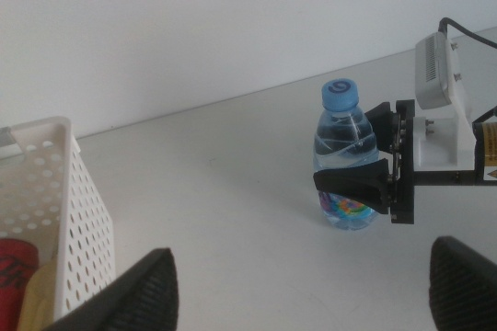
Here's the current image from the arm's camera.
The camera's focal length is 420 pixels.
What forward advance puts the fingertips level with the red can? Answer in a sentence.
The forward offset of the red can from the gripper's fingertips along the approach axis is 24.5 cm.
What's the range from the camera to the bottle at pixel (344, 150)? Answer in a sentence.
From the lens, the bottle at pixel (344, 150) is about 37.5 cm away.
Operator check: the red can left or right of TCP? Answer in a sentence.
Relative to my fingers, the red can is on my left.
Which way should I jog the tool to line it up with the bottle at pixel (344, 150), left or right? Answer in a sentence.
With the gripper as reference, the bottle at pixel (344, 150) sits to the right.
